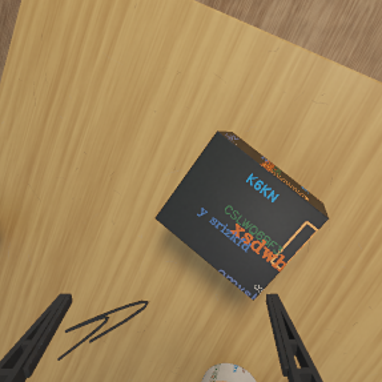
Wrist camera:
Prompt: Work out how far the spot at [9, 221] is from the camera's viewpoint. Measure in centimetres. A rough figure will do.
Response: Maybe 43 cm.

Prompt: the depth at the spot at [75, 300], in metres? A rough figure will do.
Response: About 0.42 m.

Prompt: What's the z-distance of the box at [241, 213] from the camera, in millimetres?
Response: Roughly 264 mm from the viewpoint.

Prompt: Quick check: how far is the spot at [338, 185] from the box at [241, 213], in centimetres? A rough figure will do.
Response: roughly 10 cm

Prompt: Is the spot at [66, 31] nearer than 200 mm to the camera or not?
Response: no

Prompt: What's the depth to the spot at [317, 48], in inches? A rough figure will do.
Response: Approximately 36 in.

